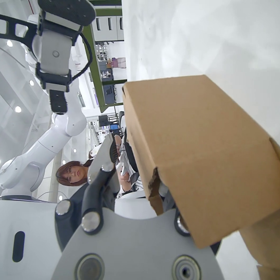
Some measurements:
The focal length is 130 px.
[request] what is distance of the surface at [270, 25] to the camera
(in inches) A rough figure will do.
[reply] 2
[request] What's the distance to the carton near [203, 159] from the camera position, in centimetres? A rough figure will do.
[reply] 6
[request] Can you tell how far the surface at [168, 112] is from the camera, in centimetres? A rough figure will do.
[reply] 8
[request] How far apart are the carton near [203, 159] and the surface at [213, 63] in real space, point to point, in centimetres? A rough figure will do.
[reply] 10
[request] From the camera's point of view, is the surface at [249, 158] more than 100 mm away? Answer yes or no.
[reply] no
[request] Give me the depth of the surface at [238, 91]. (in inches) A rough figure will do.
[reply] 3
